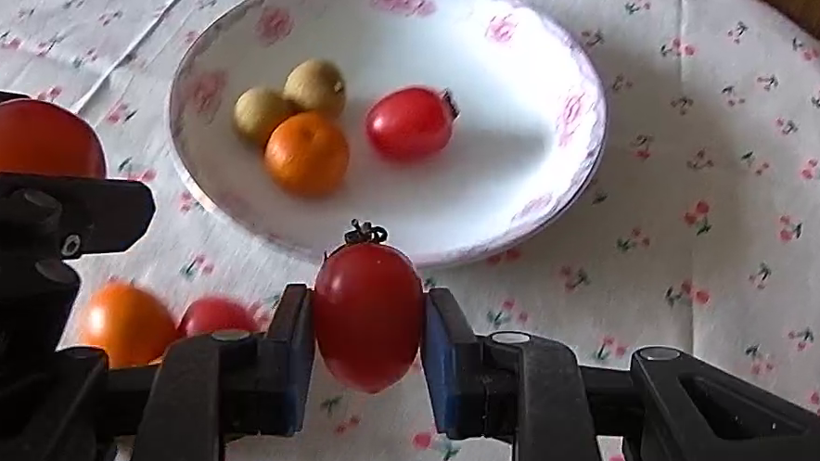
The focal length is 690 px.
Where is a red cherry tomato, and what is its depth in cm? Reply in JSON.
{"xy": [24, 133], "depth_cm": 15.5}
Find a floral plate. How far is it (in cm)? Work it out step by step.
Position in the image: (524, 149)
Edge pixels: (169, 103), (604, 129)
Apparent size = √((604 - 169)² + (129 - 103)²) = 436 px
Real size ≈ 17.9 cm
Depth = focal length × real size / apparent size = 690 × 17.9 / 436 = 28.3 cm
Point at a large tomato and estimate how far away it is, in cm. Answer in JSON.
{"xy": [369, 292], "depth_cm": 13.6}
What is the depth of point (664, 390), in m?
0.079
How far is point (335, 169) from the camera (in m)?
0.270
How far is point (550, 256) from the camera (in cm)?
26.6
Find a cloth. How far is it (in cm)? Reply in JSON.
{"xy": [730, 234], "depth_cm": 26.7}
